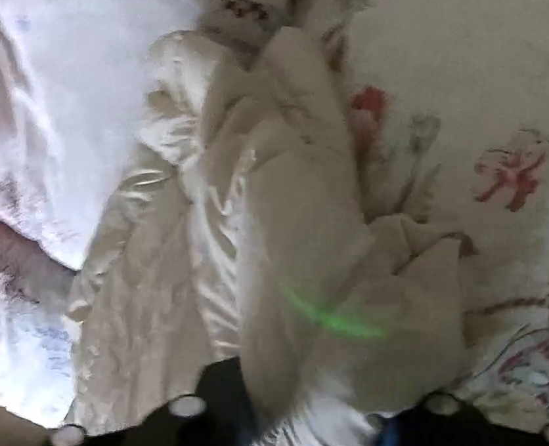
please estimate depth for the spot at [88, 175]
a. 32cm b. 18cm
a
At what distance from the camera does the spot at [328, 328] appear?
a. 42cm b. 26cm c. 16cm d. 10cm
d
In terms of depth, which comes first from the camera: the spot at [11, 303] or the spot at [487, 410]?
a. the spot at [11, 303] b. the spot at [487, 410]
b
